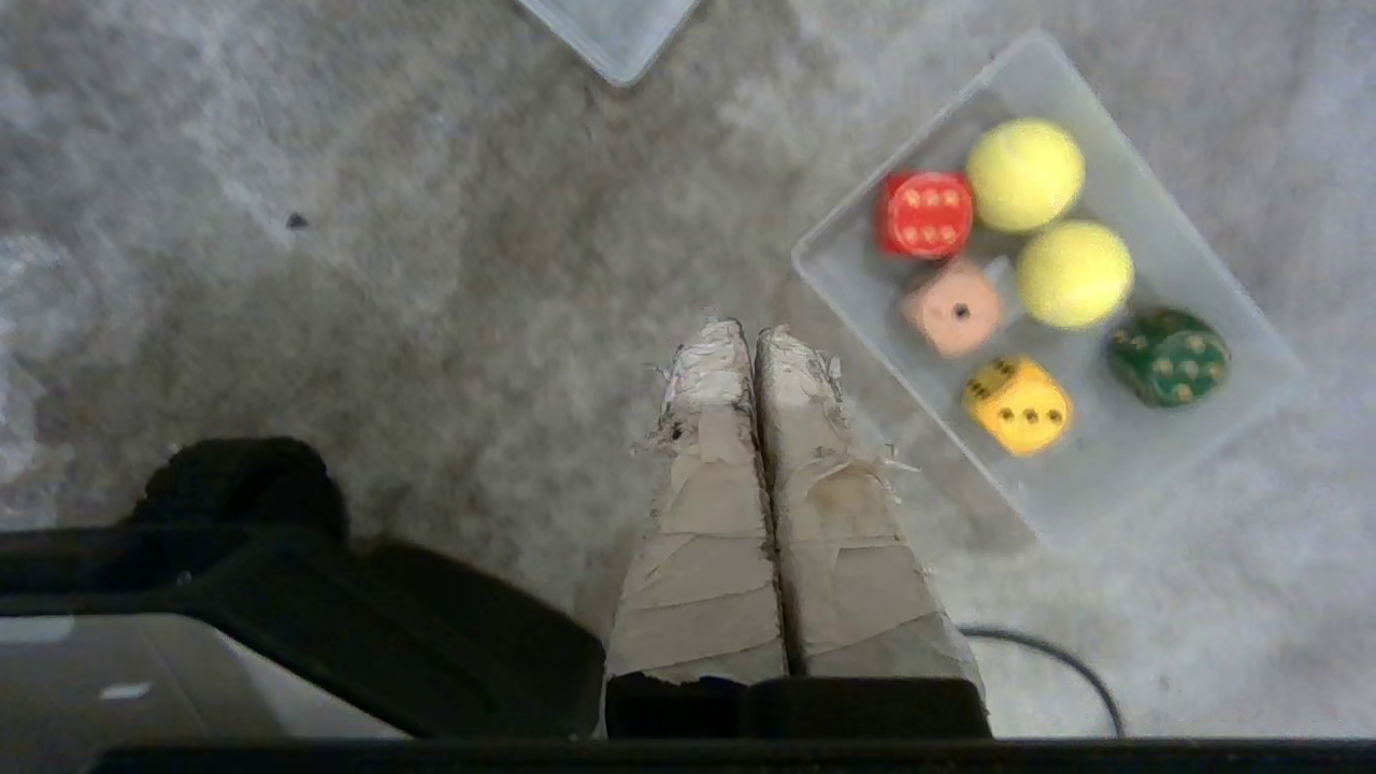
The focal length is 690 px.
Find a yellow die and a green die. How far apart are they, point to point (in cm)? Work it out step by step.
Yellow die: at (1018, 405), depth: about 42.6 cm
Green die: at (1165, 355), depth: about 41.6 cm
Difference in the image plane: about 9.2 cm
Depth difference = 42.6 - 41.6 = 1.0 cm
Total distance = sqrt(difference in the image plane^2 + depth difference^2) = sqrt(9.2^2 + 1.0^2) = 9.3 cm
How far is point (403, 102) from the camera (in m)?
0.448
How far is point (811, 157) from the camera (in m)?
0.445
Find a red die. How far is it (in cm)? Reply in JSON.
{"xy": [925, 212], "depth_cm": 40.1}
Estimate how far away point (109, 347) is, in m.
0.500
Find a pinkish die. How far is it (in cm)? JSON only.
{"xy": [952, 310], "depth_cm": 41.4}
